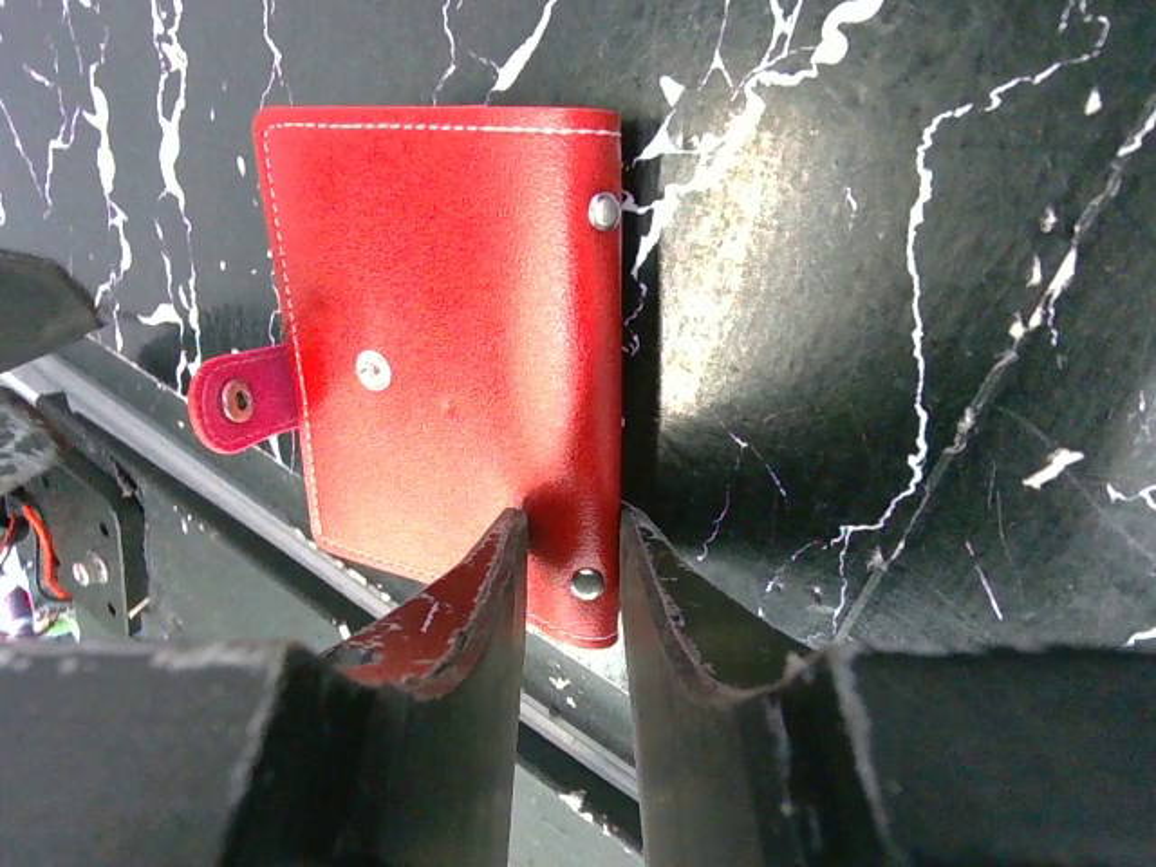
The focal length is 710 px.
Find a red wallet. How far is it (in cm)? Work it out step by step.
Position in the image: (447, 365)
Edges: (402, 573), (411, 109)
Size in pixels = √((411 − 402)² + (573 − 109)²) = 464 px
Actual size ≈ 10.1 cm
Distance from the camera = focal length × actual size / size in pixels = 710 × 10.1 / 464 = 15.5 cm
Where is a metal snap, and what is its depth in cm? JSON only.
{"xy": [235, 398], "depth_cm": 15.4}
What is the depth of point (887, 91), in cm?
10.5
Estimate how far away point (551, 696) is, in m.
0.205
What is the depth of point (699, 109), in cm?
12.0
